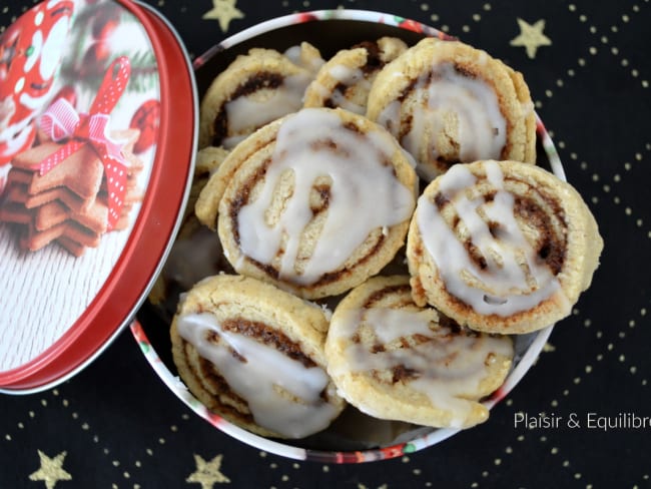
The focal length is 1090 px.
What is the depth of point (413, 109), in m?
0.418
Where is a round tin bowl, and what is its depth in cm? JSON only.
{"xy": [159, 327], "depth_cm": 43.4}
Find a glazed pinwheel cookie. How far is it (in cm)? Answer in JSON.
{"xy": [315, 202], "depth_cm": 41.0}
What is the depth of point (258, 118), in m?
0.440
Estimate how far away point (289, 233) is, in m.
0.410
